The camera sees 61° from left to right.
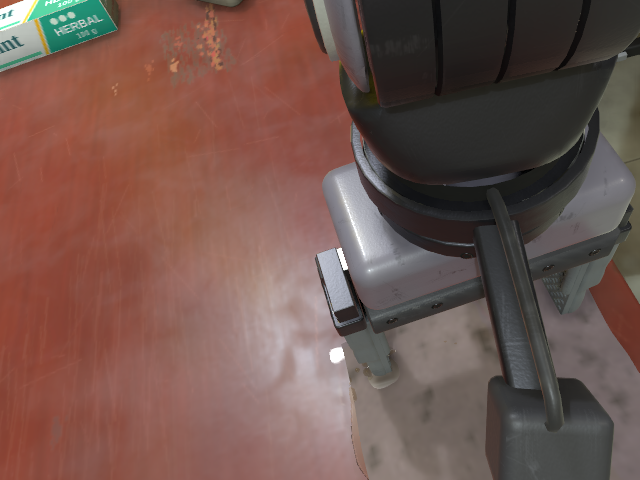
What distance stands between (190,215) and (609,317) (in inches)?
10.67

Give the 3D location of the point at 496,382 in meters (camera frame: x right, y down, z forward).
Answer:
(0.044, 0.036, 0.137)

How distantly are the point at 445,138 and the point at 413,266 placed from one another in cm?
5.3

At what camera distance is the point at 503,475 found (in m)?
0.124

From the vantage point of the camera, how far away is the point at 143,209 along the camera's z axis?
405mm

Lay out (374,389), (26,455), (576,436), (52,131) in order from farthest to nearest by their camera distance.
(52,131), (26,455), (374,389), (576,436)

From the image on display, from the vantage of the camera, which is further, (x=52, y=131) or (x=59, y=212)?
(x=52, y=131)

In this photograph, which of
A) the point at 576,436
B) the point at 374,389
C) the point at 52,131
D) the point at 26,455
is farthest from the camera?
the point at 52,131

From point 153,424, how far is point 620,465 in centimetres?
23.7

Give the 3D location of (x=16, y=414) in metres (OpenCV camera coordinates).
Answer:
(-0.185, 0.107, 0.334)

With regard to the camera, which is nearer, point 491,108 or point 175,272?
point 491,108

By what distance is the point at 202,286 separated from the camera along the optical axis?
353mm

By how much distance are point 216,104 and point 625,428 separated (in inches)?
14.24

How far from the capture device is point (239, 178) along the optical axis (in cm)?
39.9

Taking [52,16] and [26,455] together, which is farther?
[52,16]

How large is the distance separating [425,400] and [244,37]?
36.3 cm

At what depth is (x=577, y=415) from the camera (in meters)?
0.120

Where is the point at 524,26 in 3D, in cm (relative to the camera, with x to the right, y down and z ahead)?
(3.5, -3.7, 9.4)

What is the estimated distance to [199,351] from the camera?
328 mm

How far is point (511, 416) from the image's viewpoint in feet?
0.397

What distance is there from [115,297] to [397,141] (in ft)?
0.937

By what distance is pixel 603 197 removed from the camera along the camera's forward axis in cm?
17.0

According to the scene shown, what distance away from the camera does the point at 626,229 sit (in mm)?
214
